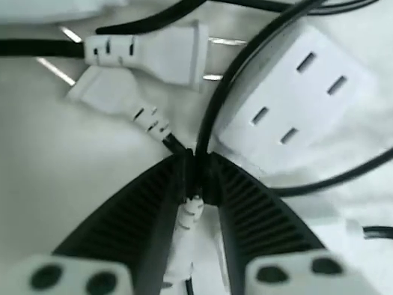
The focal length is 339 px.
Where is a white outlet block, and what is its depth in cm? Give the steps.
Position in the image: (294, 98)
Edge pixels: (233, 152), (341, 48)
Apparent size = √((341 − 233)² + (152 − 48)²) = 150 px
True size ≈ 5.2 cm
Depth = focal length × true size / apparent size = 339 × 5.2 / 150 = 11.8 cm
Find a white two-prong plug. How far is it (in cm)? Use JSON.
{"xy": [152, 54], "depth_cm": 11.7}
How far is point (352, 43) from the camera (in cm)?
12.1
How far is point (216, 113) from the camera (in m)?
0.125
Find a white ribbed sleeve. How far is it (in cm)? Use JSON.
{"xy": [189, 221], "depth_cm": 13.2}
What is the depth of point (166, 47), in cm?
11.7
